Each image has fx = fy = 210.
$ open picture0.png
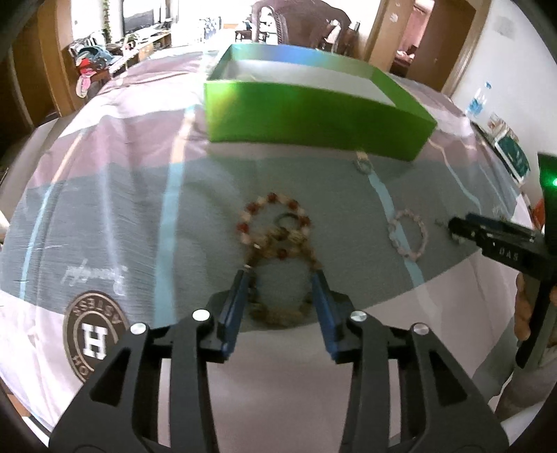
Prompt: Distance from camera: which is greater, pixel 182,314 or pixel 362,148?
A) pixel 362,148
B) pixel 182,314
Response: A

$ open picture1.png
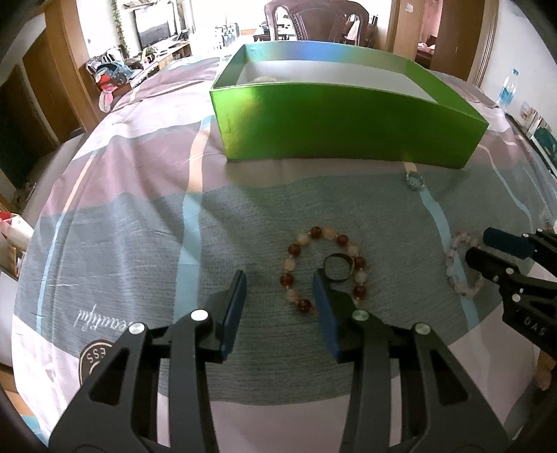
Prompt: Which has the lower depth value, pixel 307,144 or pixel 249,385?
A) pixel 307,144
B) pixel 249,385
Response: B

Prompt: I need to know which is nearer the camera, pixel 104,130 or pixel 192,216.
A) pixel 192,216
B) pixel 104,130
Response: A

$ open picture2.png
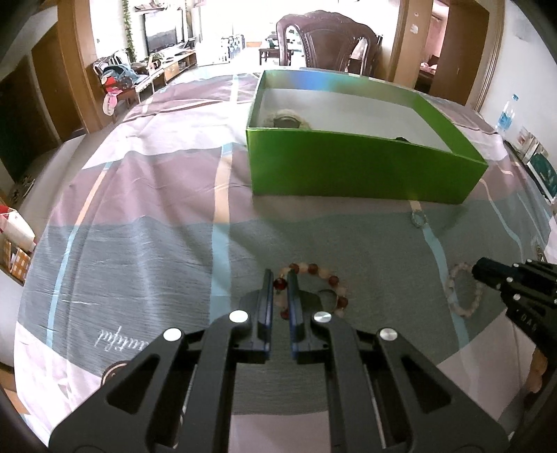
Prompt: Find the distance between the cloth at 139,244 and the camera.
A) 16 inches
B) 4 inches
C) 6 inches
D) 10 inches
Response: C

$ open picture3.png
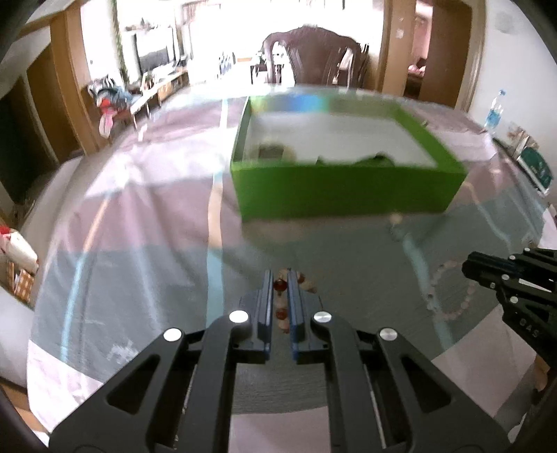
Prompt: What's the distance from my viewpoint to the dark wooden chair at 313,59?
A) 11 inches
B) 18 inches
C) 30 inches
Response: C

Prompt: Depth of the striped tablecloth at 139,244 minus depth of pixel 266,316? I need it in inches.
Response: 5 inches

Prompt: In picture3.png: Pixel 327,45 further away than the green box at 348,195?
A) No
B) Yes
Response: B

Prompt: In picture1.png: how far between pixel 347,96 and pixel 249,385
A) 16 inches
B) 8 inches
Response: B

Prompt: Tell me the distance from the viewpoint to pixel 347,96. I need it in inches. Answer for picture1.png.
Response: 5 inches

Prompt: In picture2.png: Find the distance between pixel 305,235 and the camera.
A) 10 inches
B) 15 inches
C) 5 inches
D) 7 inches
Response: D

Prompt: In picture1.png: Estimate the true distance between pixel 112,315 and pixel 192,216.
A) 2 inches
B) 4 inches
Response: B

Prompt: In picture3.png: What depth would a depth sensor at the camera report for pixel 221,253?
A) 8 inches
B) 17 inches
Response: A

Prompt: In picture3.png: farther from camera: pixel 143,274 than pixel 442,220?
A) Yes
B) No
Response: B

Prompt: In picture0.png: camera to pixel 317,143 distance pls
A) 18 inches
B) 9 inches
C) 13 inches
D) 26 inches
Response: B

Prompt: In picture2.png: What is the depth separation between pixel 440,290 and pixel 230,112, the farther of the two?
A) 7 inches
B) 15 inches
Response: A

